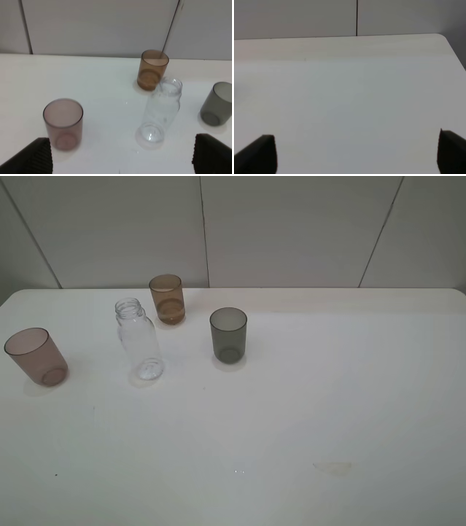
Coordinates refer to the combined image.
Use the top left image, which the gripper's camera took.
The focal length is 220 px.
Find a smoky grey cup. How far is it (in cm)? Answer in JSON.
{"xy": [217, 103], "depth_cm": 46.6}
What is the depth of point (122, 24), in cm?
62.6
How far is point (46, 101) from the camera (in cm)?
53.1
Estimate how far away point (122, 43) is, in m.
0.671
